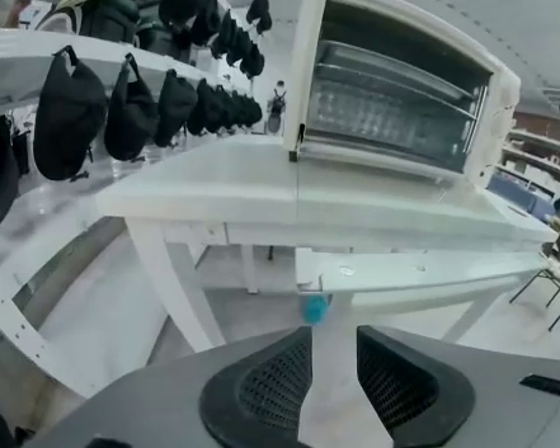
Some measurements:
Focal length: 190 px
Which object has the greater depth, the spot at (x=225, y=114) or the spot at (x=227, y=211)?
The spot at (x=225, y=114)
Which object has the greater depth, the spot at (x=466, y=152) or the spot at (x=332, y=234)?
The spot at (x=466, y=152)
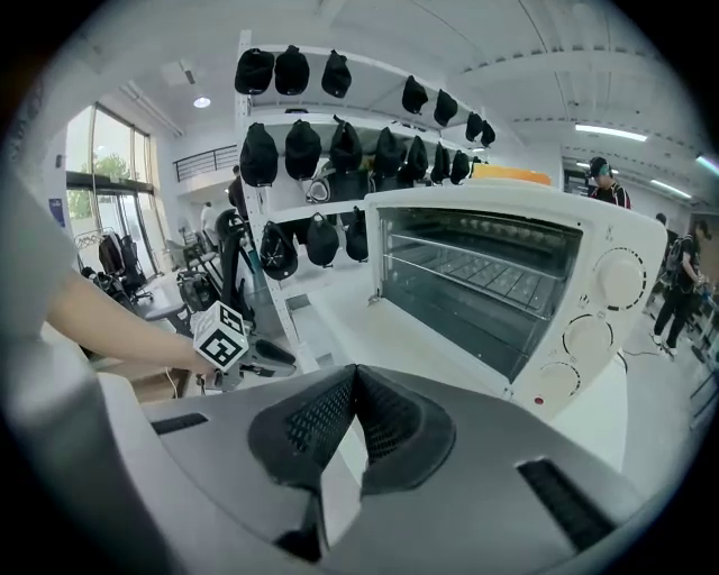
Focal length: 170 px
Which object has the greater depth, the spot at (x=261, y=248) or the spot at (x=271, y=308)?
The spot at (x=271, y=308)
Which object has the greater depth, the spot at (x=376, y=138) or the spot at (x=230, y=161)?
The spot at (x=230, y=161)
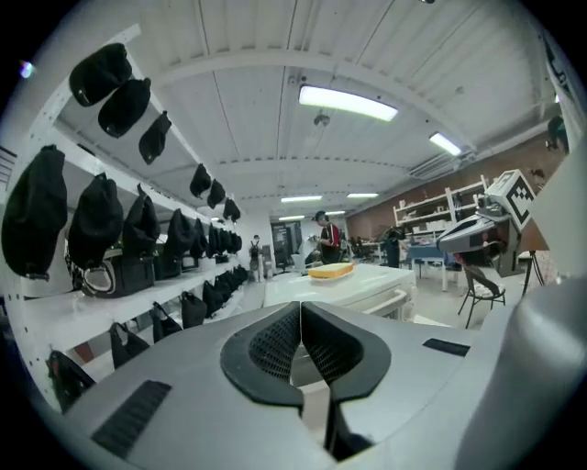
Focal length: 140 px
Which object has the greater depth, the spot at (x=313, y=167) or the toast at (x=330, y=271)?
The spot at (x=313, y=167)
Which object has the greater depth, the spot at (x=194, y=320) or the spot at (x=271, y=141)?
The spot at (x=271, y=141)
